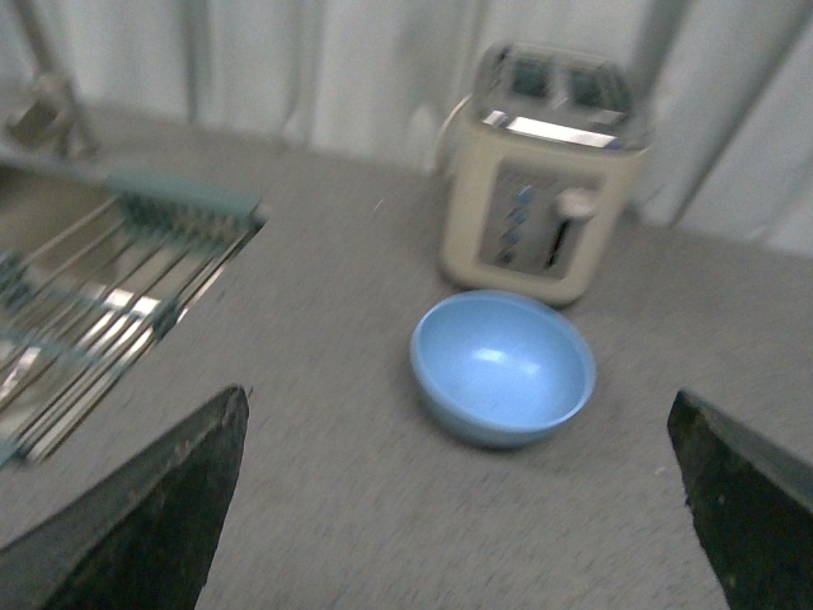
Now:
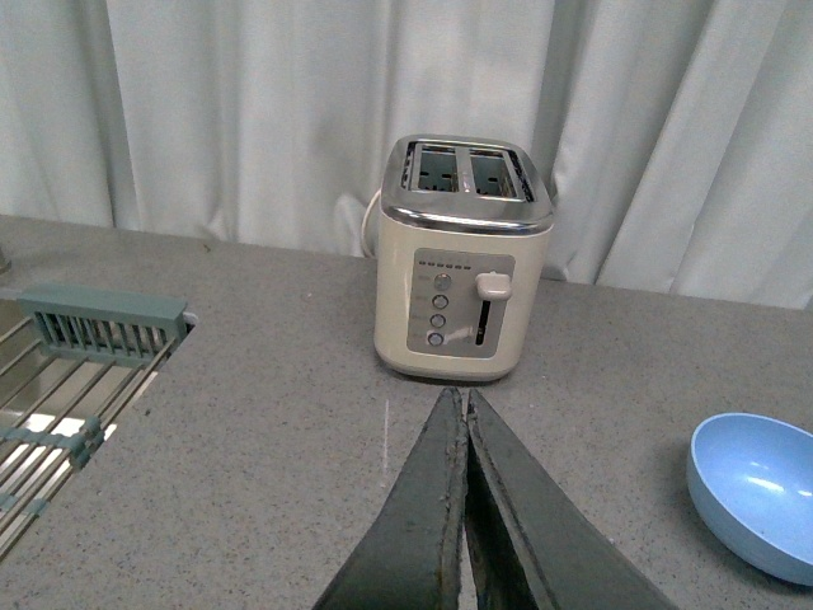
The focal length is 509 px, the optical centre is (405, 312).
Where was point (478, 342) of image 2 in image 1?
[550, 262]
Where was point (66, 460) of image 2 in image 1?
[147, 331]
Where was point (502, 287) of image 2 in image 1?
[585, 207]
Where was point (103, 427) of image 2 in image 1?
[177, 309]
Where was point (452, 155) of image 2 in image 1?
[549, 64]
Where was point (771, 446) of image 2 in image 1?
out of view
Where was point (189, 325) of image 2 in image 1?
[262, 221]
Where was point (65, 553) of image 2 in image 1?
[148, 406]
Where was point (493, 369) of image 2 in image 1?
[562, 292]
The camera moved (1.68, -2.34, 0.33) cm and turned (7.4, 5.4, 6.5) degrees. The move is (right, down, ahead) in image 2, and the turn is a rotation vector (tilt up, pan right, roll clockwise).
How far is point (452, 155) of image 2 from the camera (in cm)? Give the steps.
Match in image 1: (549, 64)
Lens distortion: small
Without the rotation = (549, 64) rotated by (-7.4, -5.4, -6.5) degrees = (469, 134)
Shift in y = 134 - 155 = -21 px
Pixels from centre = 134 - 312 = -178 px
Depth = (focal length * move down - pixels from centre * move ahead) / shift = (509 * (-2.34) - (-178) * 0.33) / (-21) = (-1191.06 - (-58.74)) / (-21) = -1132.32 / (-21) = 53.9 cm
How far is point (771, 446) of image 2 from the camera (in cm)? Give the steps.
Match in image 1: out of view, so can't triangulate
Estimated depth: about 41.7 cm
